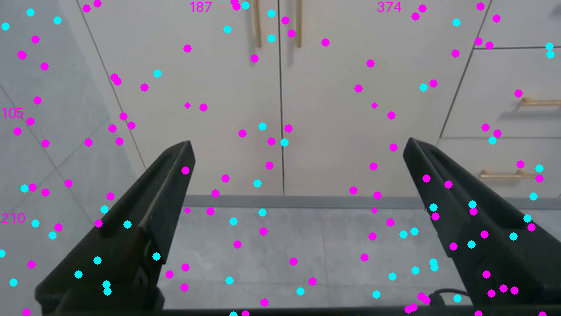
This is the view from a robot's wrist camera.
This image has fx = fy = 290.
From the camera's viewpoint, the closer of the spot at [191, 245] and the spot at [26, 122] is the spot at [26, 122].
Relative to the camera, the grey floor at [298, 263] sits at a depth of 32.1 inches.
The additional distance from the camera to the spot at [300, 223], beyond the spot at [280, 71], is 11.7 inches.
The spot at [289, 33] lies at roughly 22.6 inches from the camera.
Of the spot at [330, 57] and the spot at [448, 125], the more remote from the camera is the spot at [448, 125].
